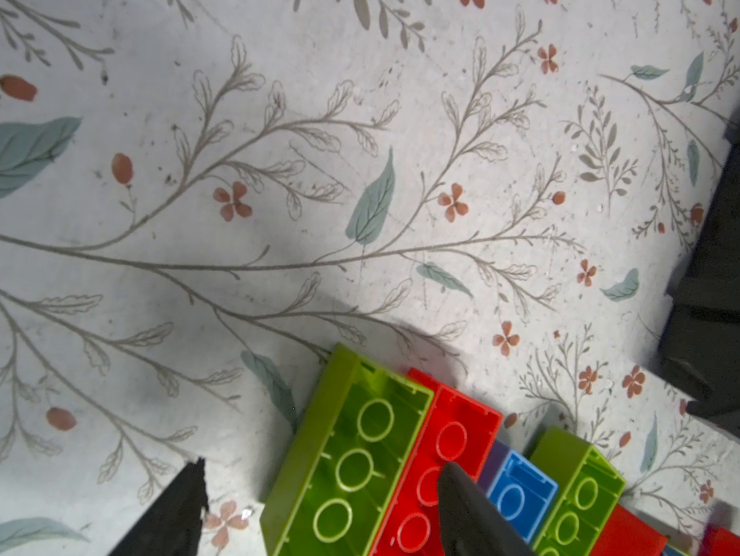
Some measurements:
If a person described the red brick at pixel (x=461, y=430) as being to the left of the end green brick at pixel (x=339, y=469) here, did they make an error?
yes
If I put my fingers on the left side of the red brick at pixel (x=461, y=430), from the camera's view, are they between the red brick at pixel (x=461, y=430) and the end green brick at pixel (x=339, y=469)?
yes
